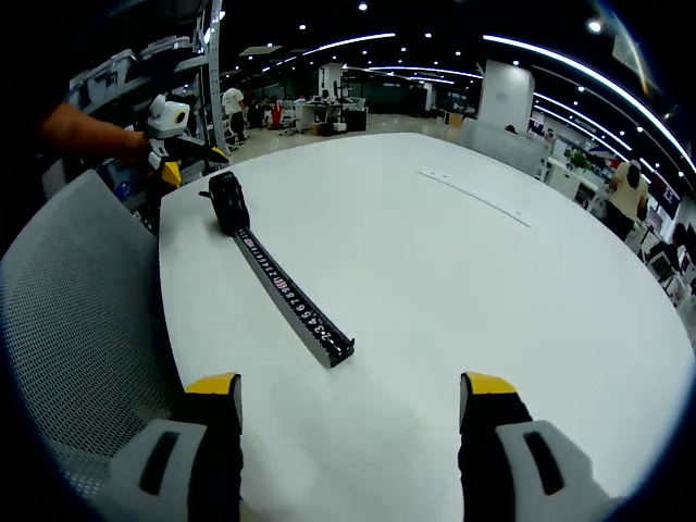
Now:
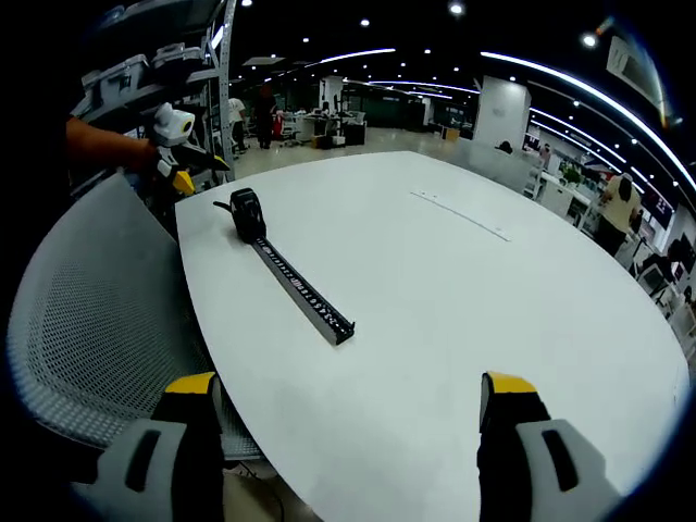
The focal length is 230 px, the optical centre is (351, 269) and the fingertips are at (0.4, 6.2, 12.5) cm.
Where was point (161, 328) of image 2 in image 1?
[130, 343]
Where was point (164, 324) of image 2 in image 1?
[134, 338]
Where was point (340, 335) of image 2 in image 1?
[335, 355]
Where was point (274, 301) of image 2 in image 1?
[256, 307]
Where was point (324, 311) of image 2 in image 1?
[315, 322]
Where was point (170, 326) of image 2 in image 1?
[140, 341]
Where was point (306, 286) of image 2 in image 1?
[292, 288]
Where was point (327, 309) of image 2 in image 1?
[319, 319]
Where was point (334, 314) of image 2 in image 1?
[327, 327]
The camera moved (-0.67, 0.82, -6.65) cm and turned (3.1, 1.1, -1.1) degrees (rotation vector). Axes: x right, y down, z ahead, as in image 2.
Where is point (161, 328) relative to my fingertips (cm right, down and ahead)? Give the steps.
Same point in image 1: (130, 343)
Lens distortion: too large to triangulate
Estimated depth ≈ 19.6 cm
Right of the camera ≈ -22.5 cm
Down from the camera ≈ 7.1 cm
From the fingertips = (right, down, depth) - fingertips = (-22.5, 7.1, 19.6) - (0.4, 6.2, 12.5) = (-22.9, 0.9, 7.1) cm
Between the fingers? no
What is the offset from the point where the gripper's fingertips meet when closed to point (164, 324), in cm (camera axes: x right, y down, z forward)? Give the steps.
Same point in image 1: (134, 338)
Lens distortion: too large to triangulate
Estimated depth ≈ 20.8 cm
Right of the camera ≈ -23.1 cm
Down from the camera ≈ 6.8 cm
From the fingertips = (right, down, depth) - fingertips = (-23.1, 6.8, 20.8) - (0.4, 6.2, 12.5) = (-23.5, 0.6, 8.3) cm
Between the fingers? no
